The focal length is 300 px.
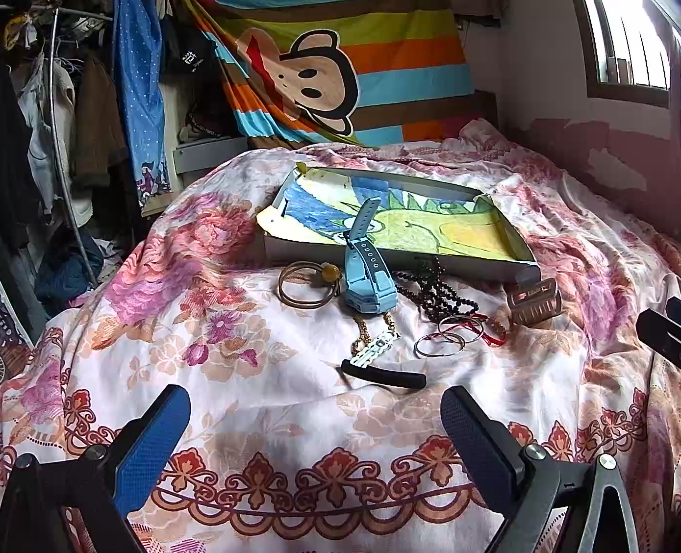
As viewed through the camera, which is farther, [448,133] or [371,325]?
[448,133]

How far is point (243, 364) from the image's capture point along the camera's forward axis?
0.208m

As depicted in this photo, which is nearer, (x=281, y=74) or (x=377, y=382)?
(x=377, y=382)

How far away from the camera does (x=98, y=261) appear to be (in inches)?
34.39

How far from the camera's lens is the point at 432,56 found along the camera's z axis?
1392 millimetres

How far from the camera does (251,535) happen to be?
0.104 metres

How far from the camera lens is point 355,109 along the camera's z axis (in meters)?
1.531

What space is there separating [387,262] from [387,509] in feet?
0.862

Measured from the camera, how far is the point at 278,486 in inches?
4.99

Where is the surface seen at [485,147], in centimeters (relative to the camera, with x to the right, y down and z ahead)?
(78.2, -70.0, 138.4)

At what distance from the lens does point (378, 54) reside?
138.7cm

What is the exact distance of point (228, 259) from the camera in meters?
0.373

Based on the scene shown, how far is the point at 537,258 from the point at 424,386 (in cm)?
33.9

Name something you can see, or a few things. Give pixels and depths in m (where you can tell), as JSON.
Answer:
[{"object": "dark bead necklace", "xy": [439, 294]}, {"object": "white clip", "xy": [377, 348], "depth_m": 0.246}, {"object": "shallow tray", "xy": [512, 267], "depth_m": 0.328}, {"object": "striped monkey blanket", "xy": [336, 59], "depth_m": 1.376}, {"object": "clothes rack", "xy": [54, 132]}, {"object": "black band", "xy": [385, 378]}]

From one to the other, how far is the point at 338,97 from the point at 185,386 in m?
1.693

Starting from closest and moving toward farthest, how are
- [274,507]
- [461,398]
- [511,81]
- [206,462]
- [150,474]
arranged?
[150,474] < [461,398] < [274,507] < [206,462] < [511,81]

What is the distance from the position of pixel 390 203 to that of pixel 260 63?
138.8 cm

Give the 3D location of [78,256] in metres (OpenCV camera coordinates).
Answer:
(-0.877, -0.093, 0.732)
